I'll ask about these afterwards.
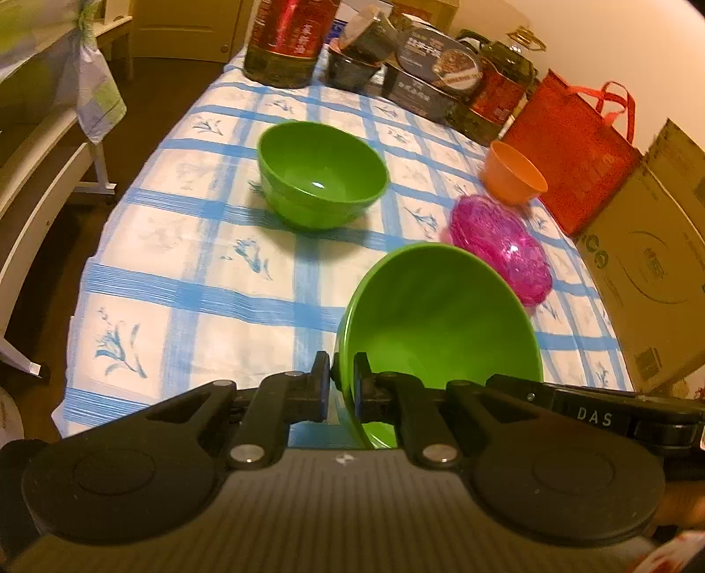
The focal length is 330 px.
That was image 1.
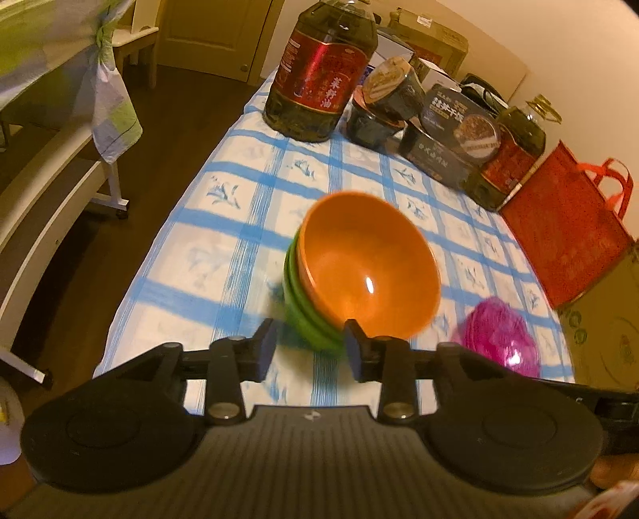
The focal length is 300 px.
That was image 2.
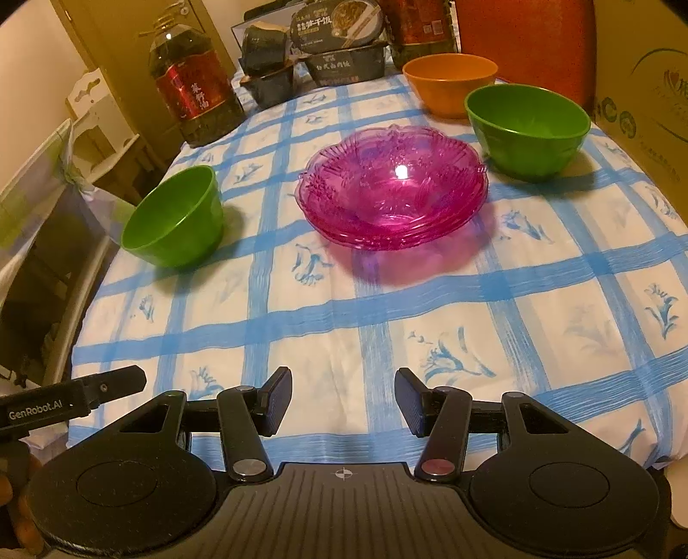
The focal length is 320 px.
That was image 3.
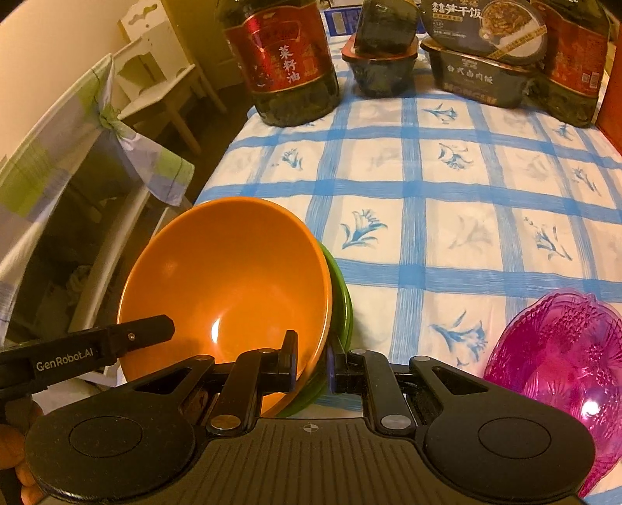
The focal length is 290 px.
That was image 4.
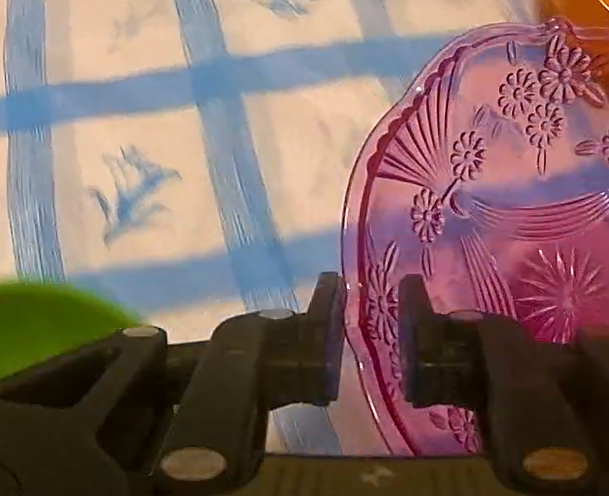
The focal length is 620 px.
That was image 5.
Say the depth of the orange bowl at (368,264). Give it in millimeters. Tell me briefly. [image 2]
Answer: About 326 mm from the camera.
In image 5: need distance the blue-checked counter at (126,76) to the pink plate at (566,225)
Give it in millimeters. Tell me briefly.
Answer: Straight line: 255 mm.
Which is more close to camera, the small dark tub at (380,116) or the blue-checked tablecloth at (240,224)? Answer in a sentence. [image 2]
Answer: The blue-checked tablecloth is closer to the camera.
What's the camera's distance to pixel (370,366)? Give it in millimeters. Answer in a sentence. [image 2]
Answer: The camera is 98 mm from pixel (370,366).
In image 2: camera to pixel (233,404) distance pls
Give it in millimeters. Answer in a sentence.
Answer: Pixel (233,404) sits about 62 mm away.
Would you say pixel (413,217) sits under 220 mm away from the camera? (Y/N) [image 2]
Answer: N
